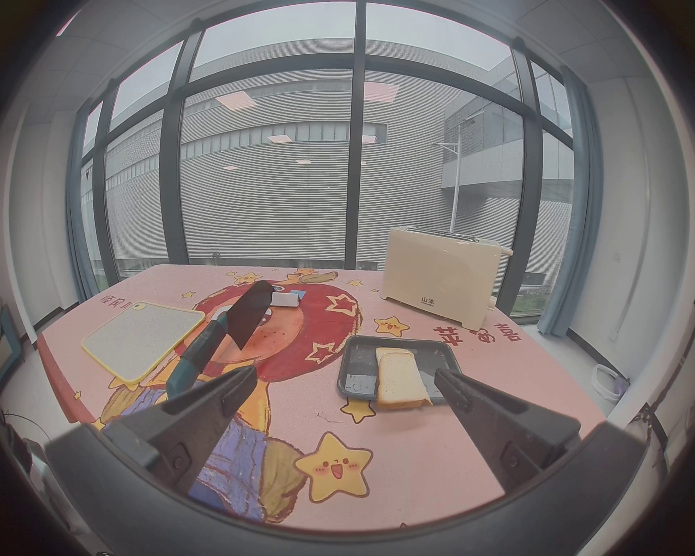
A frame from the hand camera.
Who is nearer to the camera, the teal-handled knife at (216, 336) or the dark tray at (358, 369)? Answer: The closer one is the teal-handled knife.
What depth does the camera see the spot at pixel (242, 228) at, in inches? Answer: Estimated at 52.1 in.
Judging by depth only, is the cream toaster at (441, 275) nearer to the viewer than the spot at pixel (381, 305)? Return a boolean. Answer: true
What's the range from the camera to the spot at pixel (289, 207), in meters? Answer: 1.272 m, roughly.
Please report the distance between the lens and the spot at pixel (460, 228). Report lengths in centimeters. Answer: Depth: 129.1 cm.
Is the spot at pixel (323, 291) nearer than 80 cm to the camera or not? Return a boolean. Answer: true
